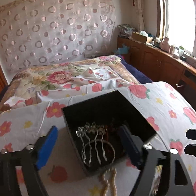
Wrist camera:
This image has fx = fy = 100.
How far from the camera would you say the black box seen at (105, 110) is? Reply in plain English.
The black box seen at (105, 110) sits about 9 inches away.

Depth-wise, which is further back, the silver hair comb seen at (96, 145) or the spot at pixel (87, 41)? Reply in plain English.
The spot at pixel (87, 41) sits farther back.

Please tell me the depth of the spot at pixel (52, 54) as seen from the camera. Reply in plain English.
It's 64 inches away.

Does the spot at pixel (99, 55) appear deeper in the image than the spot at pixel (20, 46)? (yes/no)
yes

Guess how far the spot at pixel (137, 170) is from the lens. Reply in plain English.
Depth: 6 inches.

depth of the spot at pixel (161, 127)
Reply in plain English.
Somewhere near 8 inches.

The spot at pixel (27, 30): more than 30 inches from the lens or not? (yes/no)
yes

